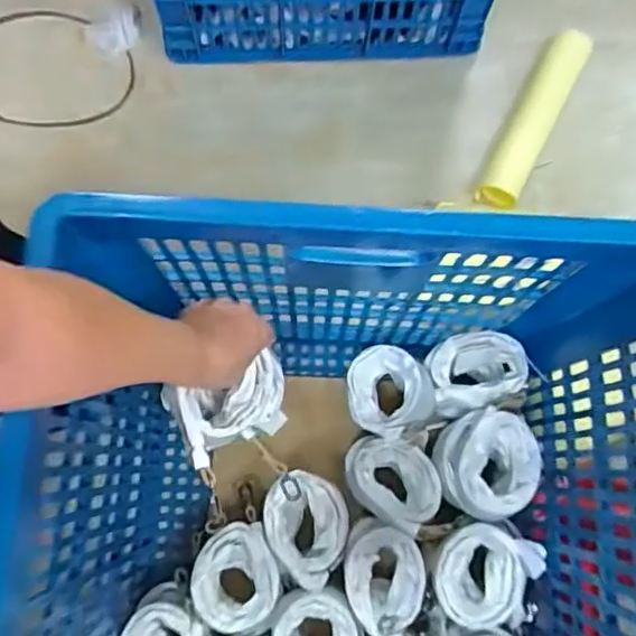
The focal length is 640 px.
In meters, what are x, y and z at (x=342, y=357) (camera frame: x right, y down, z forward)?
(0.031, 0.051, 0.825)

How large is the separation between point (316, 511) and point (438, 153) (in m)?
0.543

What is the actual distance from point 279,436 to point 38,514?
403mm

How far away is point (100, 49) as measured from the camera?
914mm

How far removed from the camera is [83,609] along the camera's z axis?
549 mm

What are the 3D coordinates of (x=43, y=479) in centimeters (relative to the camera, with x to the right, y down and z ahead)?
(-19.1, 11.2, 44.5)

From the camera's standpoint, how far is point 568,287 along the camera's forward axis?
554 mm

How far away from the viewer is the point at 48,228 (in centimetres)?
46.3

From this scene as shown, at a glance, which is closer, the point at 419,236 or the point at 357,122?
the point at 419,236

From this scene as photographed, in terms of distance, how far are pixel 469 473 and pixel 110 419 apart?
0.362 meters

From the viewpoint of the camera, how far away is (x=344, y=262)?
1.710 ft

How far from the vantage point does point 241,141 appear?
0.945m

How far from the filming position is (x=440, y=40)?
93.1 cm

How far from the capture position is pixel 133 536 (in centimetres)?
69.1

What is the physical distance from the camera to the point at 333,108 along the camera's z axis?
3.076 ft

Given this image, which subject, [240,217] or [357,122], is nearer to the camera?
[240,217]

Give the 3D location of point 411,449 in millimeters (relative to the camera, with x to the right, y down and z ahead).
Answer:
(105, 148, 719)

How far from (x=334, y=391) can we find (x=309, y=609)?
0.259 m

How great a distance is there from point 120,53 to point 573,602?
34.99 inches

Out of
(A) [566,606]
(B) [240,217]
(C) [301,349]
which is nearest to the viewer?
(B) [240,217]

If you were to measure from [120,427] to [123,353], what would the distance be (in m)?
0.274

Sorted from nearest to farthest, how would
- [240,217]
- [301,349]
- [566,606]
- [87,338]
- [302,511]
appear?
1. [87,338]
2. [240,217]
3. [566,606]
4. [302,511]
5. [301,349]

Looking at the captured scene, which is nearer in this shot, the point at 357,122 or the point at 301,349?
the point at 301,349
